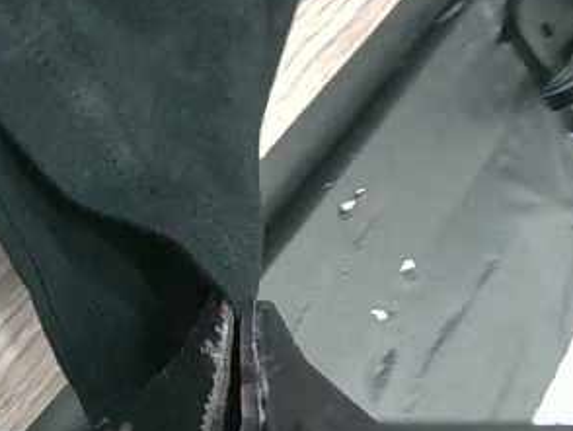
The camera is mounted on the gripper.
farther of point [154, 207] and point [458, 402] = point [458, 402]
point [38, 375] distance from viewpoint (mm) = 168
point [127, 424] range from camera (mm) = 86
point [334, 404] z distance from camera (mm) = 94
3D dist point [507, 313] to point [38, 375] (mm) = 151
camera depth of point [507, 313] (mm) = 249
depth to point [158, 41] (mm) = 173
